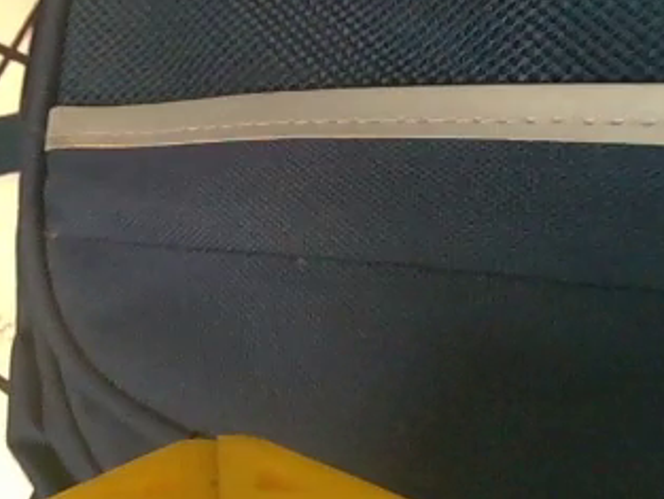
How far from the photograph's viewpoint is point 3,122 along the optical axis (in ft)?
0.934

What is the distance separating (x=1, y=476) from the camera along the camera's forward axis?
25.3 cm

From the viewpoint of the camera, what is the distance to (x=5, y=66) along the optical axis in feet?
0.960

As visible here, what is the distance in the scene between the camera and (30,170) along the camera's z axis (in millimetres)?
165
